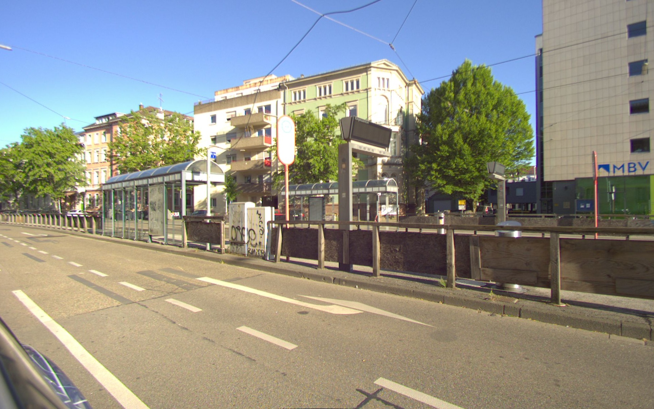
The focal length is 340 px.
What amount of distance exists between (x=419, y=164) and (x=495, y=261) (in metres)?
27.1

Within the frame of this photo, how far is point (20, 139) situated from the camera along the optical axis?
5388 cm

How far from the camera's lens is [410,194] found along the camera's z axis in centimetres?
4017

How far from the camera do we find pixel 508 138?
102 ft

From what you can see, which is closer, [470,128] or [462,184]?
[470,128]

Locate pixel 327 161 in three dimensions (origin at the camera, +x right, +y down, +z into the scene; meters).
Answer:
(0.46, -3.56, 29.89)

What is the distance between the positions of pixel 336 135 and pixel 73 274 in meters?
31.9

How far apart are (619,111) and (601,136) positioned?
2.30 metres

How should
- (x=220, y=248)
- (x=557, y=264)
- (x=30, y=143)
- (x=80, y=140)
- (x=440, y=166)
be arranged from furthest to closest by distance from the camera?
(x=80, y=140), (x=30, y=143), (x=440, y=166), (x=220, y=248), (x=557, y=264)

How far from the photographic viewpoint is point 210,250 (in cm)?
1069

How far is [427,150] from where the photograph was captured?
36.3 meters

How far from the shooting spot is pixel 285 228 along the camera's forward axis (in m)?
8.37

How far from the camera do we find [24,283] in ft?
22.5

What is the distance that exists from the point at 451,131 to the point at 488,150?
3.76m

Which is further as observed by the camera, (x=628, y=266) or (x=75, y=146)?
(x=75, y=146)

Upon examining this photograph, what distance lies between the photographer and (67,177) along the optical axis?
52816mm

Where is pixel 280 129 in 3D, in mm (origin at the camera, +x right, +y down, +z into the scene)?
(-999, -1753, 8244)

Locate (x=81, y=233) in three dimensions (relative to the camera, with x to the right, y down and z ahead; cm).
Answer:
(-1366, 169, 1934)

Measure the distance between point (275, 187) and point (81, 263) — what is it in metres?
31.9

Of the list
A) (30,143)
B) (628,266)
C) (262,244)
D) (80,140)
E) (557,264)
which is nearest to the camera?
(628,266)

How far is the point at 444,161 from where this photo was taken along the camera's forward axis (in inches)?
1219

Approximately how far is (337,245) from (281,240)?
1737 millimetres

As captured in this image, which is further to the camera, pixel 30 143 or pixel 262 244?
pixel 30 143
